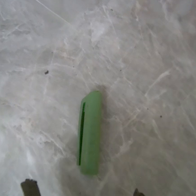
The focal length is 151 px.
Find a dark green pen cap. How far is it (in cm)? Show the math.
Location: (90, 134)
Edges: (78, 131), (101, 133)
Span in pixels = sqrt((101 - 78)^2 + (133 - 131)^2) = 23 px
Real span: about 1.8 cm
Distance from the camera = focal length * real span / span in pixels = 151 * 1.8 / 23 = 11.8 cm
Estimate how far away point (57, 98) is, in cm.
13.0
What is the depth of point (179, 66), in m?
0.122
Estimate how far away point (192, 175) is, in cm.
10.8
